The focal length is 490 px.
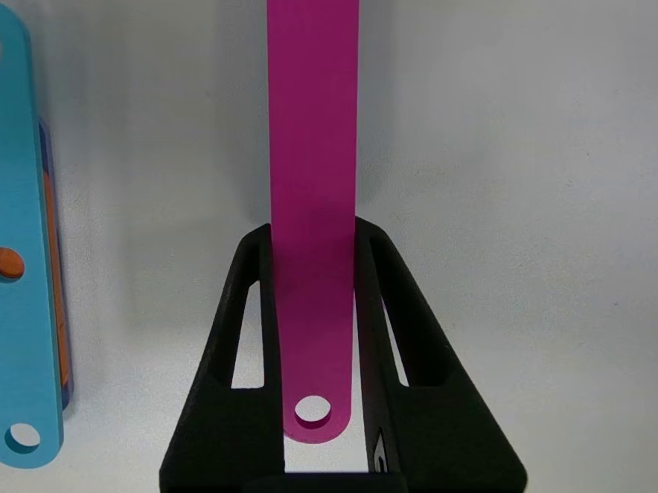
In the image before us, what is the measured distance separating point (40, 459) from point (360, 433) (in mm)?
94

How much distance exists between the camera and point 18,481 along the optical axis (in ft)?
0.45

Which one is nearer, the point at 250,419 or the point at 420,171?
the point at 250,419

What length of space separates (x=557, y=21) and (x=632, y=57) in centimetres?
2.4

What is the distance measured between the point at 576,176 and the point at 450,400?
90 millimetres

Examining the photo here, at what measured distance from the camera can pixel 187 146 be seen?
12.2 centimetres

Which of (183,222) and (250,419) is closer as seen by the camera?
(250,419)

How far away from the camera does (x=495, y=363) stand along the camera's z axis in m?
0.15

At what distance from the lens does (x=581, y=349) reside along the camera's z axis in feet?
0.52

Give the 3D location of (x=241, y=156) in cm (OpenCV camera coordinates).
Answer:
(-2.3, -2.3, 12.5)

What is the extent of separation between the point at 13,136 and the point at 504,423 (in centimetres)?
16.3

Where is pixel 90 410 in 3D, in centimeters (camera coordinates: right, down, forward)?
(-7.1, 4.9, 13.6)

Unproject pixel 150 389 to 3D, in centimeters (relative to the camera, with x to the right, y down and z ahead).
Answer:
(-5.3, 4.2, 13.7)

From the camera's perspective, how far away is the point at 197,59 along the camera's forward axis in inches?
4.59

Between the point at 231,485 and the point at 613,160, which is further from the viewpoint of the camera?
the point at 613,160

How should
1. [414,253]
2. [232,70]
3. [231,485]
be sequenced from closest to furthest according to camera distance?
1. [231,485]
2. [232,70]
3. [414,253]

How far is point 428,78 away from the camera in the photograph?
128 millimetres

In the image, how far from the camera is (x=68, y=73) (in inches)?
4.40

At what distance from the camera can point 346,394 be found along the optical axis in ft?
0.43

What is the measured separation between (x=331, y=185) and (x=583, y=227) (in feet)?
0.26

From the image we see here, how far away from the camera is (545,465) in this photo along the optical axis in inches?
6.66

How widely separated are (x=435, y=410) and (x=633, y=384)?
0.389ft

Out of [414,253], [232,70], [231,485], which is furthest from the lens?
[414,253]
